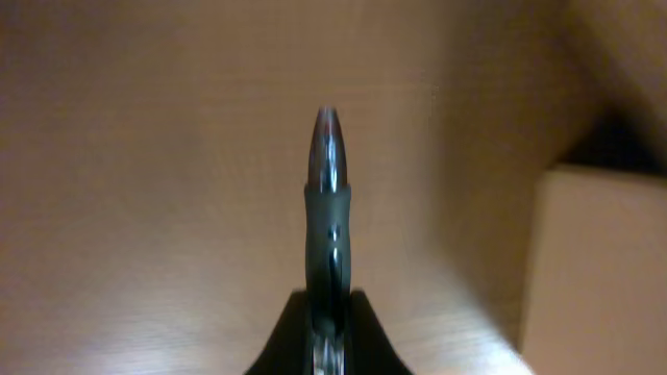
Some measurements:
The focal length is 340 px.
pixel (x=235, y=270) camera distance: 21.8 cm
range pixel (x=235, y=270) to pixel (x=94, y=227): 9.2 cm
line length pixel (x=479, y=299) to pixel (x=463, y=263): 2.9 cm
